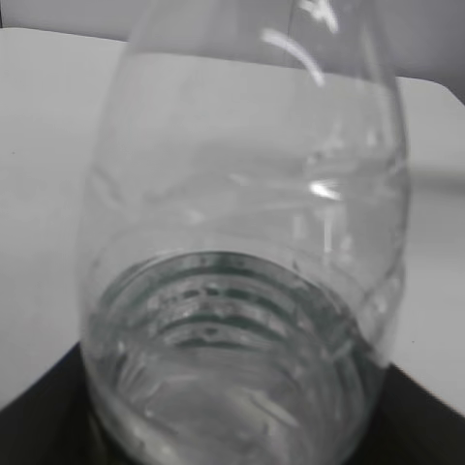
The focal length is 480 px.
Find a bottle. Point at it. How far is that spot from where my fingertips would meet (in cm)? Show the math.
Where the fingertips would meet: at (220, 357), depth ≈ 12.0 cm
Bottle: at (244, 218), depth ≈ 30.8 cm
Ahead = object depth − fingertip depth = 30.8 − 12.0 = 18.8 cm
Right of the fingertips ≈ 2.0 cm
Down from the fingertips ≈ -3.4 cm
Distance = √(ahead² + right² + down²) = √(18.8² + 2.0² + (-3.4)²) = 19.2 cm
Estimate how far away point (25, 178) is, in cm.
31.7
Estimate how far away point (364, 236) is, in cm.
30.3
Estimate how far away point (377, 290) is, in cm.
25.7
